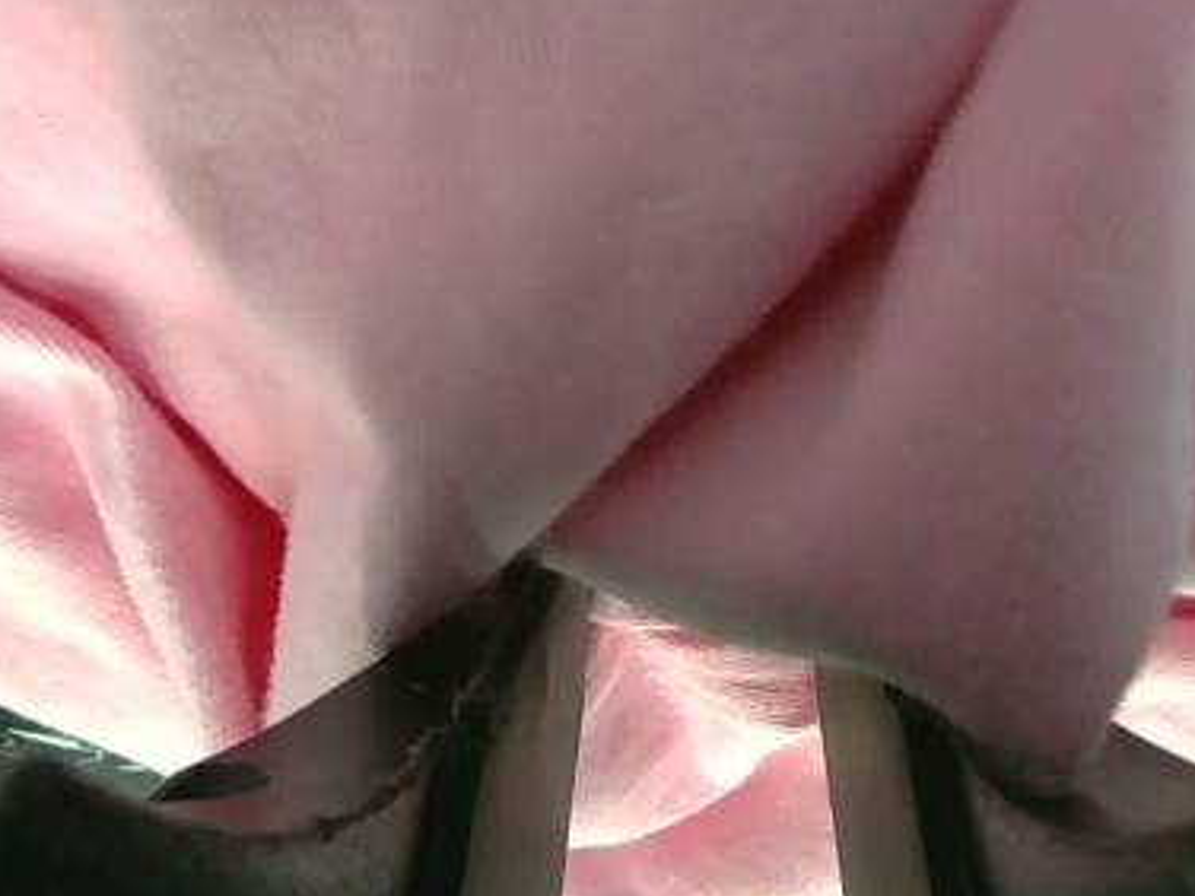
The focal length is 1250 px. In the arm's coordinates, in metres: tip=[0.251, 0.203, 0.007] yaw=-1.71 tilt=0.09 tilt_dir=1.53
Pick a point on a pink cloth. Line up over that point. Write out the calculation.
Pink cloth: pixel (341, 106)
Going straight down, the gripper lands at: (697, 544)
Gap right in the image ≈ -0.023 m
Gap up in the image ≈ 0.070 m
Image right, in the arm's axes = (cos(yaw), sin(yaw)) = (cos(-1.71), sin(-1.71)) = (-0.139, -0.990)
Image up, in the arm's axes = (-sin(yaw), cos(yaw)) = (0.990, -0.139)
Move = gap right × image right + gap up × image up = -0.023 × (-0.139, -0.990) + 0.070 × (0.990, -0.139) = (0.072, 0.013) m
Goal = tip + move = (0.251, 0.203) + (0.072, 0.013) = (0.323, 0.216) m
Length of the move = √(0.072² + 0.013²) = 0.073 m
Lined up already (within 0.02 m)? 0.073 ≥ 0.02, so no
